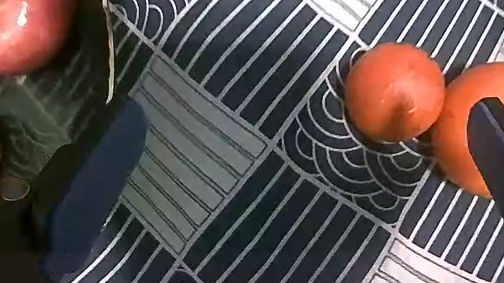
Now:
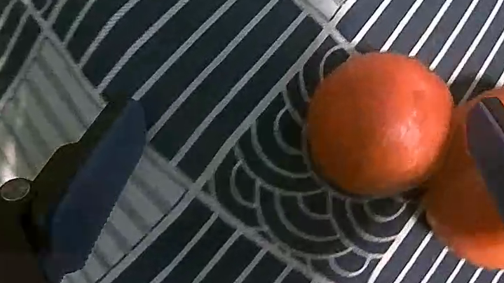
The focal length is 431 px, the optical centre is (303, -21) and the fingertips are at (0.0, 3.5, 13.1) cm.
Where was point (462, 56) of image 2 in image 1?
[453, 50]
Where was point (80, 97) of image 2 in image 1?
[187, 93]
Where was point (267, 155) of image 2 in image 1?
[319, 123]
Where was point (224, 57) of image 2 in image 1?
[284, 60]
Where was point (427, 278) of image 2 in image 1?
[447, 215]
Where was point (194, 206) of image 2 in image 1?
[271, 157]
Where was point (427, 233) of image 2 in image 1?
[442, 179]
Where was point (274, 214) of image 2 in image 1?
[326, 164]
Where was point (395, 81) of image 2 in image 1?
[403, 68]
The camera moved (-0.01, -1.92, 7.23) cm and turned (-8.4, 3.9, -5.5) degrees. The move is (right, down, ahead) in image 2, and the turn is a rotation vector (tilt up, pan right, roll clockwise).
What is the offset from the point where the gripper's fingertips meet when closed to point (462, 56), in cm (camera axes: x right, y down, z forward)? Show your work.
Match in image 1: (453, 50)
Lens distortion: noticeable, but triangulation still works here
Corrected for the turn = (453, 50) rotated by (8.4, -3.9, 5.5) degrees = (415, -2)
Parallax in y = -2 − 56 = -58 px
Pixels from centre = -2 − (-21) = 19 px
Depth = (focal length × move down − pixels from centre × move ahead) ÷ parallax = (431 × (-1.92) − 19 × 7.23) ÷ (-58) = (-827.52 − 137.37) ÷ (-58) = -964.89 ÷ (-58) = 16.6 cm
Right of the camera ≈ 6.5 cm
Down from the camera ≈ 3.1 cm
Offset = (right, down, depth) − fingertips = (6.5, 3.1, 16.6) − (0.0, 3.5, 13.1) = (6.5, -0.4, 3.5) cm
Would the fingertips close on that exact spot? no
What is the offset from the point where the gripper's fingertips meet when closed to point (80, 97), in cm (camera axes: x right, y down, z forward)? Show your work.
Match in image 1: (187, 93)
Lens distortion: too large to triangulate
Estimated depth ≈ 12.0 cm
Right of the camera ≈ -7.1 cm
Down from the camera ≈ 3.7 cm
Offset = (right, down, depth) − fingertips = (-7.1, 3.7, 12.0) − (0.0, 3.5, 13.1) = (-7.1, 0.2, -1.1) cm
Would the fingertips close on that exact spot? no
